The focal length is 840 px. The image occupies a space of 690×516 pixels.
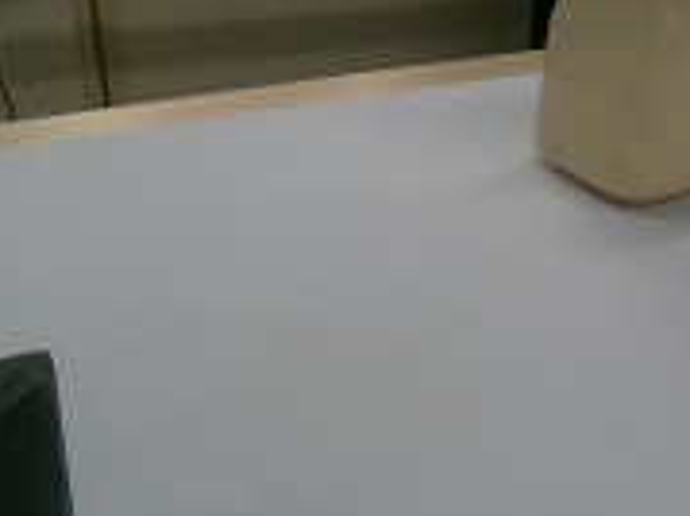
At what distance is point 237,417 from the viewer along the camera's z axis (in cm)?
25.9

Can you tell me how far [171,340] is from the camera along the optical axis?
0.961 ft

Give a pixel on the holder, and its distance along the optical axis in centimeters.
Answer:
(661,55), 35.6 centimeters

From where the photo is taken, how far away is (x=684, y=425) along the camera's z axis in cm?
25.9

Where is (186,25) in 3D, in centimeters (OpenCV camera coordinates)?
(-28.9, -42.6, 159.0)

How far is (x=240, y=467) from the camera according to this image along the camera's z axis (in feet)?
0.786

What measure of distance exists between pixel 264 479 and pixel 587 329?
13.8 cm

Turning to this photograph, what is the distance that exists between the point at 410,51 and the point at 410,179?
1.478 metres

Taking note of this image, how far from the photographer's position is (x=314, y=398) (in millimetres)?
268

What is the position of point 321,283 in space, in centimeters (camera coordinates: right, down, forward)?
(-0.9, 1.0, 32.9)

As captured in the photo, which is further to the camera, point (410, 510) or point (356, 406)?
point (356, 406)

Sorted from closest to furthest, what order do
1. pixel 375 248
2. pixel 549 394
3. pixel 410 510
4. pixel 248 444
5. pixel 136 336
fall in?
pixel 410 510, pixel 248 444, pixel 549 394, pixel 136 336, pixel 375 248

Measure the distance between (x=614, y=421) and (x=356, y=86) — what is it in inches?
15.22

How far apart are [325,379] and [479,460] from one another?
0.060 m

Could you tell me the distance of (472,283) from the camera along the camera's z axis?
1.090 ft

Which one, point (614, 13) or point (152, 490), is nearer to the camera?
point (152, 490)

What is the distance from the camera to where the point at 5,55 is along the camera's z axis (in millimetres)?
1444

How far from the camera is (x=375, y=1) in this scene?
5.728ft
